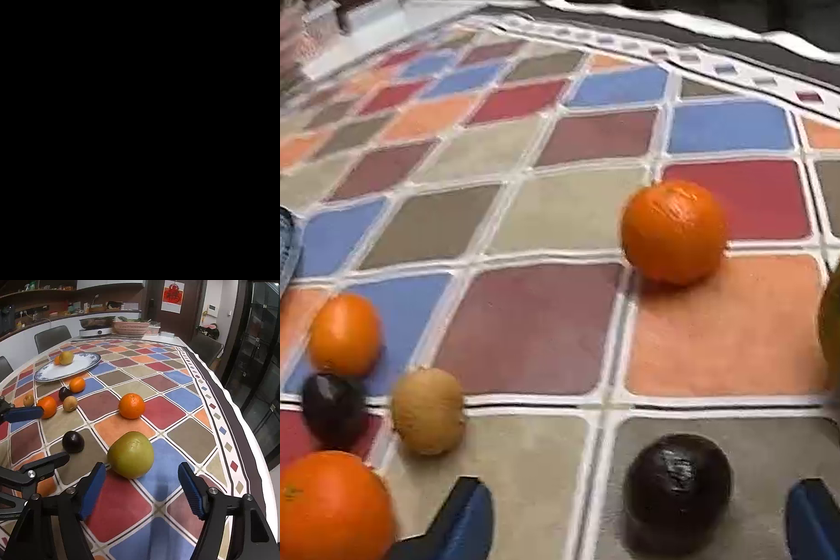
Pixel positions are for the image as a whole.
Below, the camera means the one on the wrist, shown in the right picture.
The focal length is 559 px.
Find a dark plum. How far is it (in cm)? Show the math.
Position in the image: (676, 493)
Edge pixels: (622, 497), (731, 497)
Size in pixels = 731 − 622 = 109 px
Physical size ≈ 2.7 cm
Depth = focal length × physical size / size in pixels = 559 × 2.7 / 109 = 13.8 cm
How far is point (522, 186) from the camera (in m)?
0.277
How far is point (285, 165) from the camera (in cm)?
38.5
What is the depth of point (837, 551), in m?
0.085
